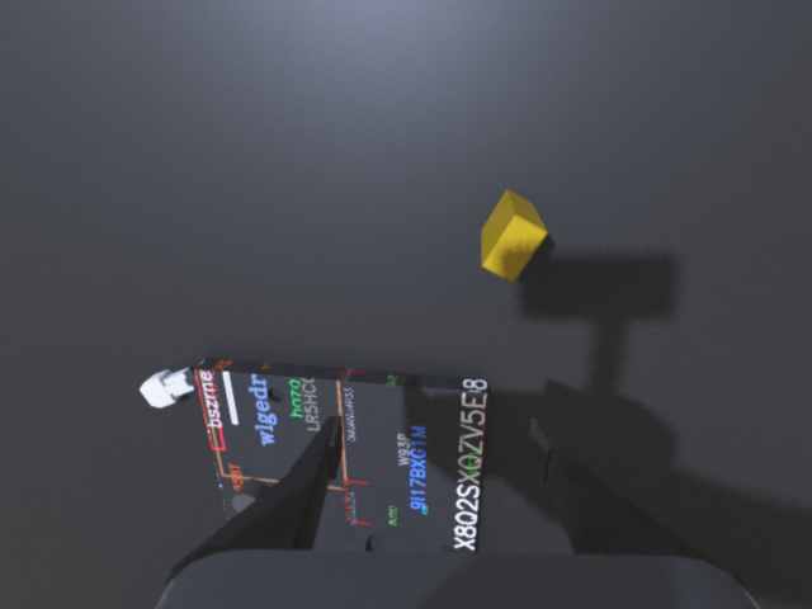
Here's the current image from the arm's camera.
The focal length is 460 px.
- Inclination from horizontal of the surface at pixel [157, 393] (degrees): 0 degrees
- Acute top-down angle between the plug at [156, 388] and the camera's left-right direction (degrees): 25 degrees
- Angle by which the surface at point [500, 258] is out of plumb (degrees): 89 degrees
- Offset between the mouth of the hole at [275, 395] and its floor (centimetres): 0.4 centimeters
